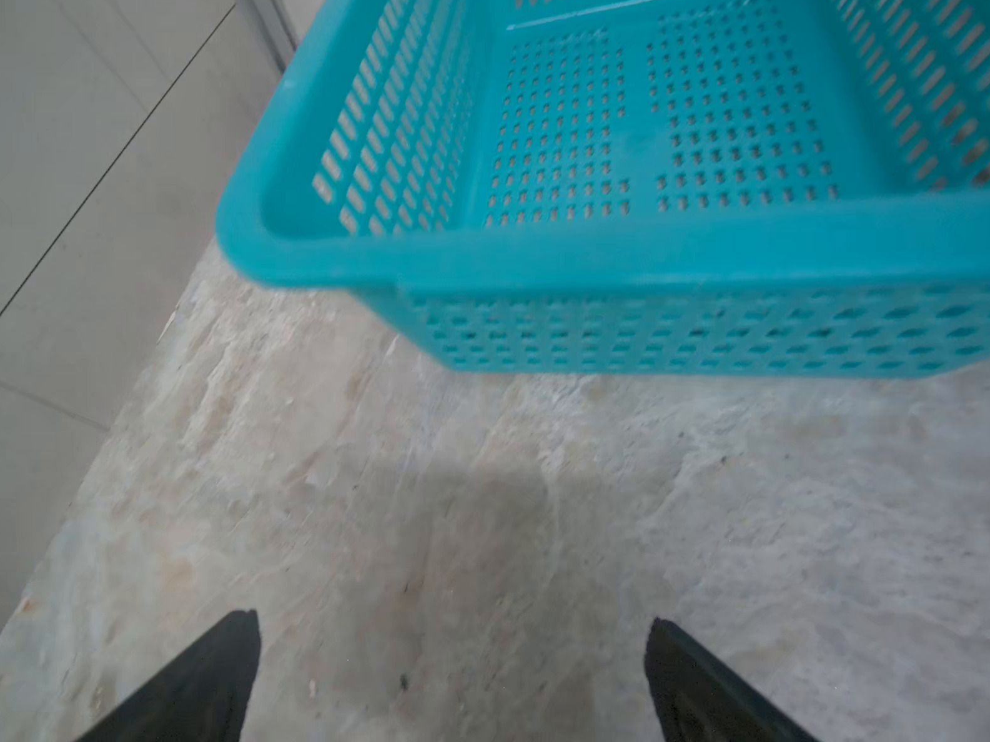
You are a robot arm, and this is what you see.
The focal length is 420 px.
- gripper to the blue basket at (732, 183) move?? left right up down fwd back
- 13.3 centimetres to the right, 7.8 centimetres up and 16.1 centimetres forward to get there.
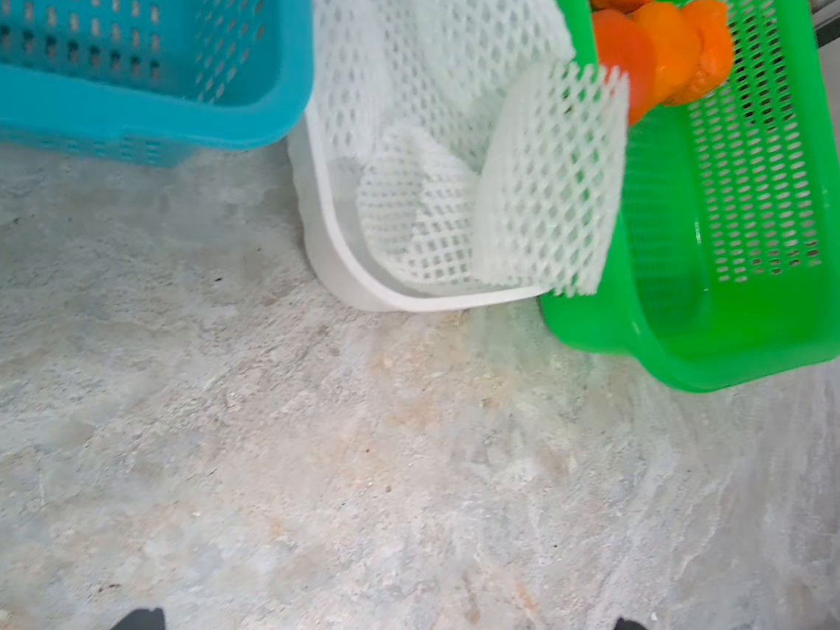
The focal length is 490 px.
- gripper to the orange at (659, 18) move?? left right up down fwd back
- 19.3 centimetres to the right, 12.5 centimetres up and 35.3 centimetres forward to get there.
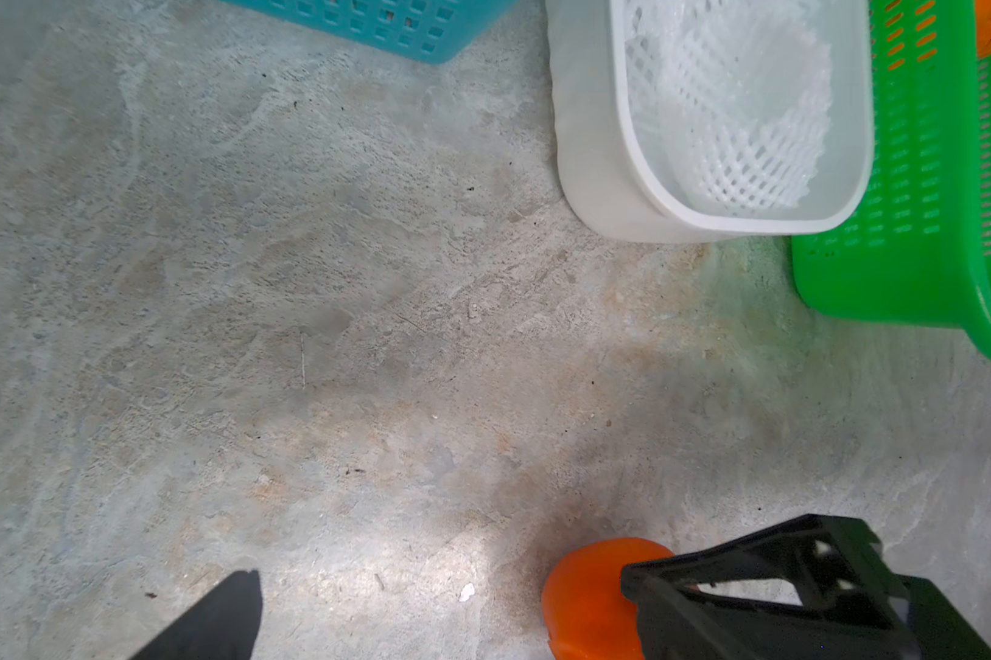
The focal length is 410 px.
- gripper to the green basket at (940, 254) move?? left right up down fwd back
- 24.2 centimetres to the right, 3.8 centimetres up and 13.9 centimetres forward to get there.
